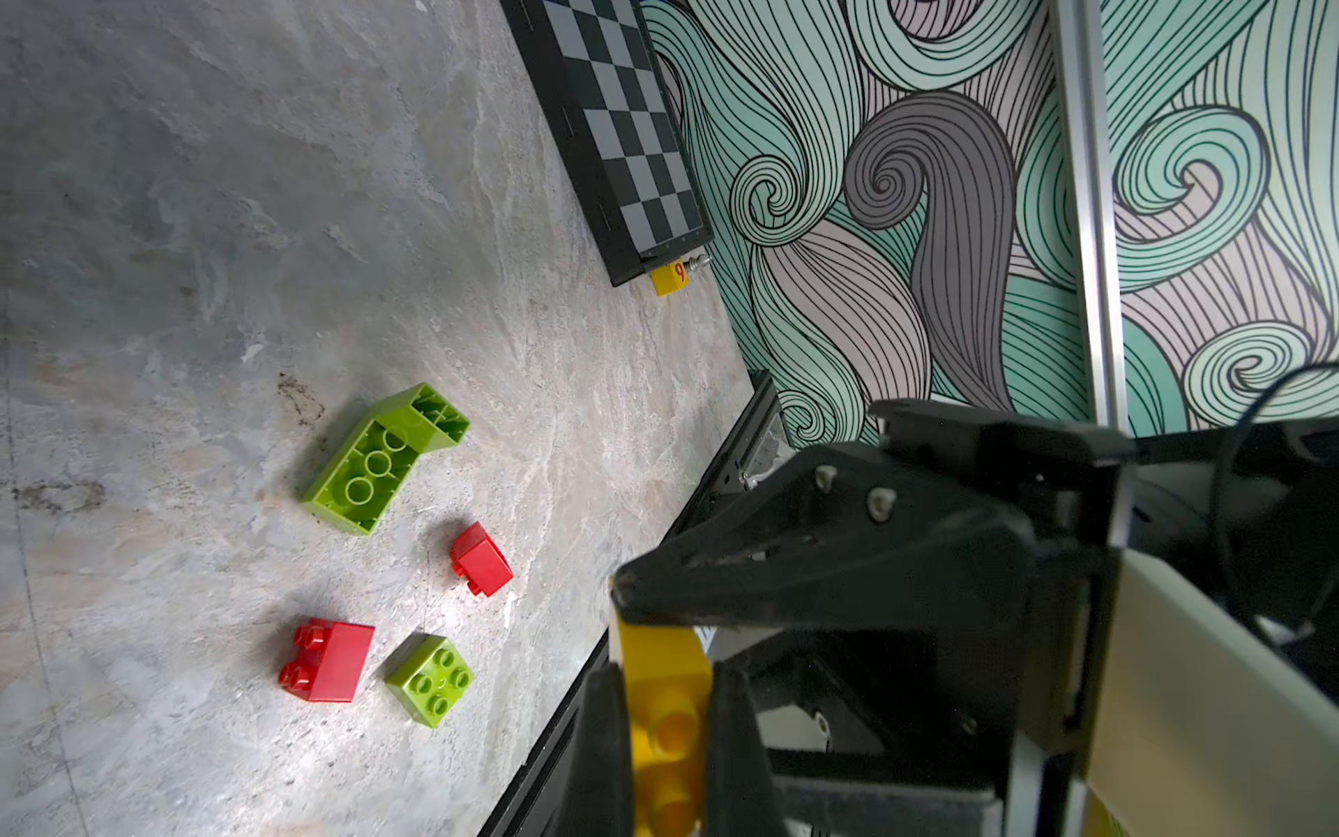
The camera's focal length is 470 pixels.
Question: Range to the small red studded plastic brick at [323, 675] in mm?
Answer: About 213 millimeters.

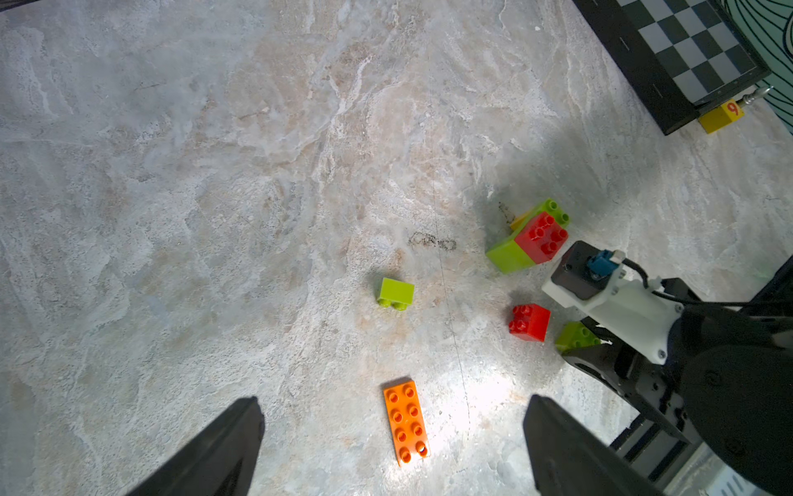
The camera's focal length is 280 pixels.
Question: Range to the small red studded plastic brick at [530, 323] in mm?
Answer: About 282 millimeters.

